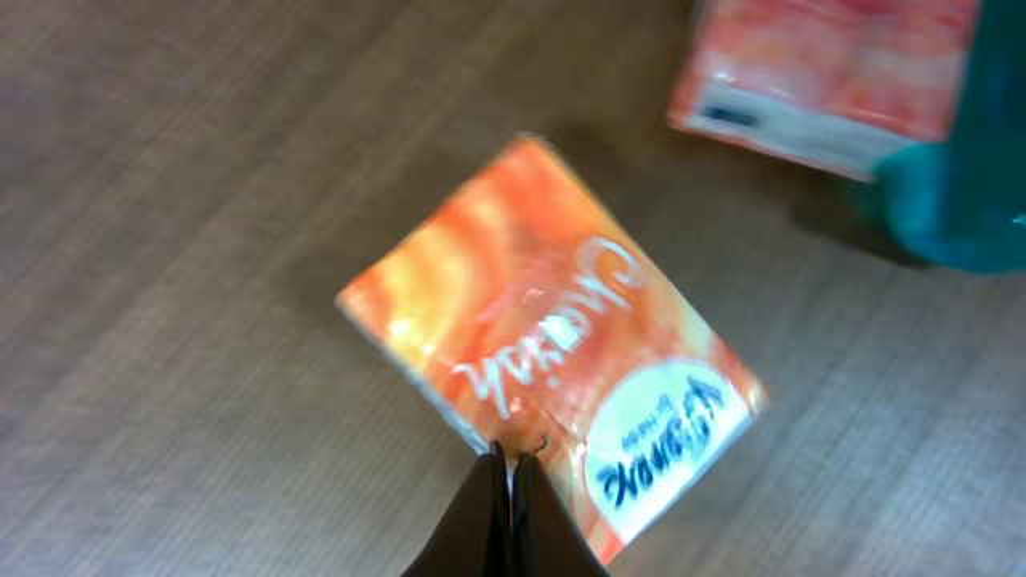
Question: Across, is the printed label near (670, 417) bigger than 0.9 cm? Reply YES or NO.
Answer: YES

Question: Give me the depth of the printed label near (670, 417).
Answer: 9.5 cm

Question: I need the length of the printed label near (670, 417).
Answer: 3.3 cm

